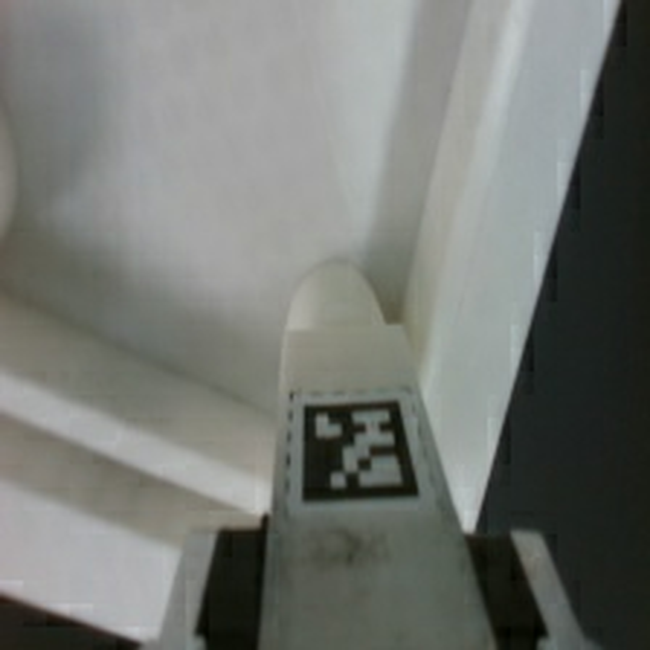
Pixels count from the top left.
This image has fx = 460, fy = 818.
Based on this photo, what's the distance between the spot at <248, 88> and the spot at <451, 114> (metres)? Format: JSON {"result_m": 0.060}
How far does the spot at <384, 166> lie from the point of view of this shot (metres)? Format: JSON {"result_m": 0.142}
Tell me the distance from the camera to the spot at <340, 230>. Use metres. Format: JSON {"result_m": 0.145}
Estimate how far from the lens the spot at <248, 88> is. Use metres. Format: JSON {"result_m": 0.135}
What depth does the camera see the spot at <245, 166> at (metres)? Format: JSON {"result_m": 0.139}
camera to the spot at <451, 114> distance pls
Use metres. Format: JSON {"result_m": 0.136}
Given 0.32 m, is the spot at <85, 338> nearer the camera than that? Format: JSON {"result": true}
